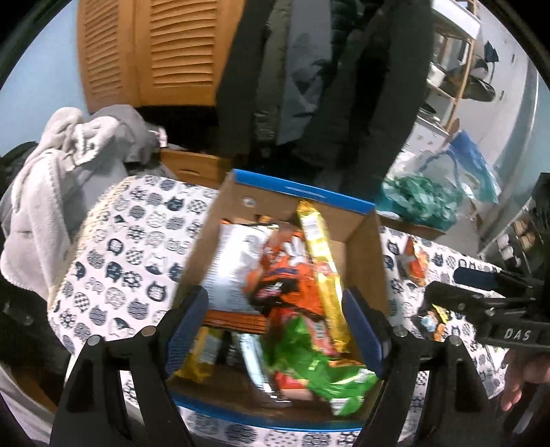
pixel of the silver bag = (237, 261)
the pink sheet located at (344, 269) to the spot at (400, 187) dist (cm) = not in view
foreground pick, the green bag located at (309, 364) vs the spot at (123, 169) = green bag located at (309, 364)
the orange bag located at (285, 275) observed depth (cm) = 24.9
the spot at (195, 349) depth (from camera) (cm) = 19.2
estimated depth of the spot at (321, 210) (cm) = 33.1
